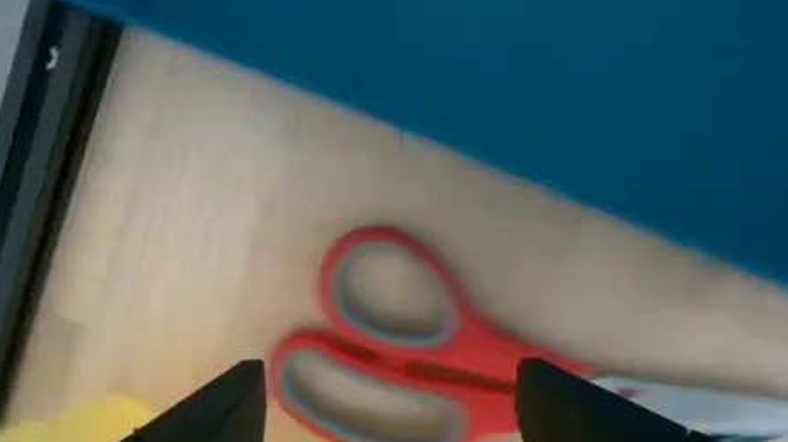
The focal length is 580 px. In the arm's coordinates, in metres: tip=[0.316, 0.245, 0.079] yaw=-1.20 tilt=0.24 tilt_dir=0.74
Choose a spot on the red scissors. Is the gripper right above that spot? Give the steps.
Red scissors: at (402, 347)
Where the gripper would land: (395, 314)
Gap right in the picture: about 0.002 m
Gap up in the picture: about -0.011 m
Picture right, in the arm's axes = (cos(yaw), sin(yaw)) = (cos(-1.20), sin(-1.20)) = (0.362, -0.932)
Picture up, in the arm's axes = (-sin(yaw), cos(yaw)) = (0.932, 0.362)
Move = gap right * picture right + gap up * picture up = 0.002 * (0.362, -0.932) + (-0.011) * (0.932, 0.362) = (-0.010, -0.006) m
Target = tip + move = (0.316, 0.245) + (-0.010, -0.006) = (0.306, 0.239) m
Length of the move = sqrt((-0.010)^2 + (-0.006)^2) = 0.012 m
Lined up (within 0.02 m)? 0.012 < 0.02, so yes
